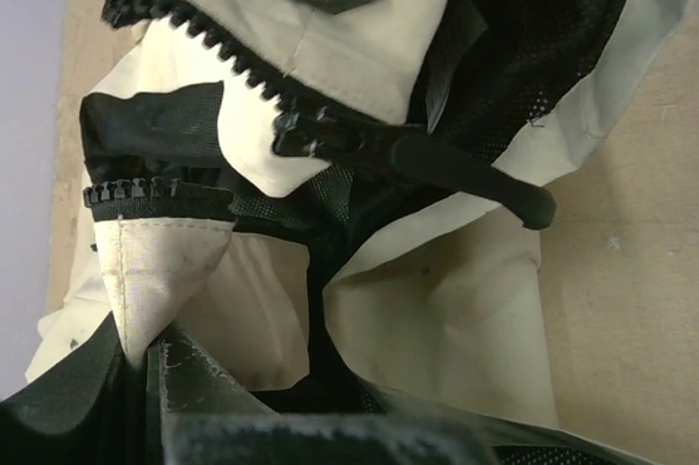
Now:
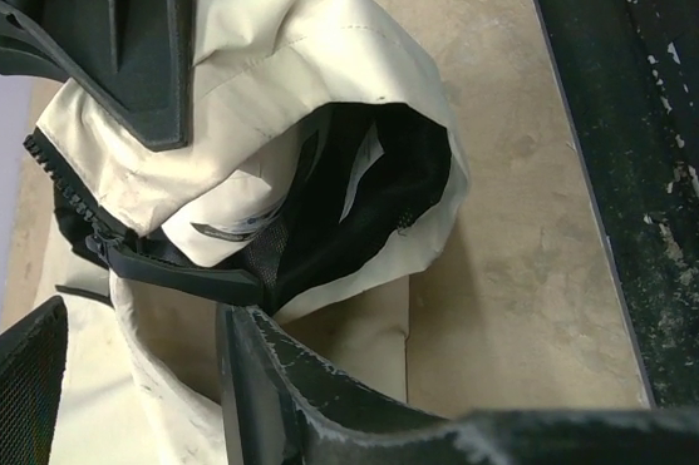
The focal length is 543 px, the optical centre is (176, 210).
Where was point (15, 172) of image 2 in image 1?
[52, 120]
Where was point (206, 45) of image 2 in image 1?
out of view
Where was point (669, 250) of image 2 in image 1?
out of view
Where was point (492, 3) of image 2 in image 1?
out of view
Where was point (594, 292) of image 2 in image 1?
out of view
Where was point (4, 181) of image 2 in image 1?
[40, 130]
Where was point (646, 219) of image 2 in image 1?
out of view
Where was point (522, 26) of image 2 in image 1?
out of view
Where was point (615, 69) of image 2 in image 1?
out of view
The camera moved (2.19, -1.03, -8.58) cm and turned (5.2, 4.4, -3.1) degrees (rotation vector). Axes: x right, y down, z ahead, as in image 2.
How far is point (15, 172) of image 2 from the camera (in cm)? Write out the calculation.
Match in image 1: (52, 120)
Lens distortion: small
With the camera's turn undone = (52, 120) rotated by (-5.2, -4.4, 3.1) degrees = (13, 161)
Disparity in y = 161 - 172 = -11 px
Pixels from centre = 161 - 210 = -49 px
Depth = (focal length * move down - pixels from centre * move ahead) / disparity = (543 * (-1.03) - (-49) * (-8.58)) / (-11) = (-559.29 - 420.42) / (-11) = -979.71 / (-11) = 89.1 cm
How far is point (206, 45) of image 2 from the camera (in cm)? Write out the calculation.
Match in image 1: out of view, so can't triangulate
Depth by eye: about 18.1 cm
